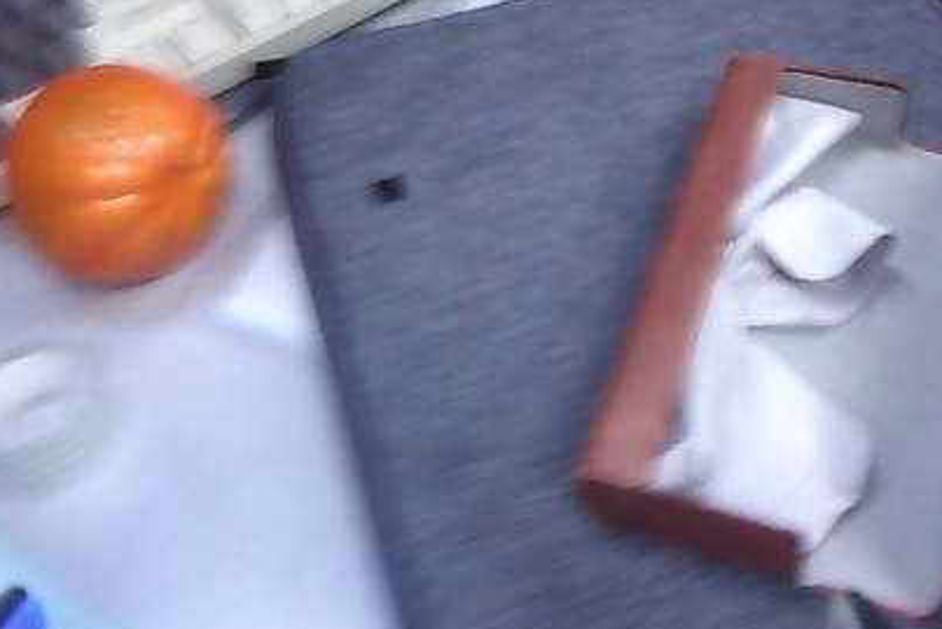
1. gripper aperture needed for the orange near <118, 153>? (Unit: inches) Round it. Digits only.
3
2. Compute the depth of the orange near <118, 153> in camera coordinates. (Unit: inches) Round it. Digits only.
14
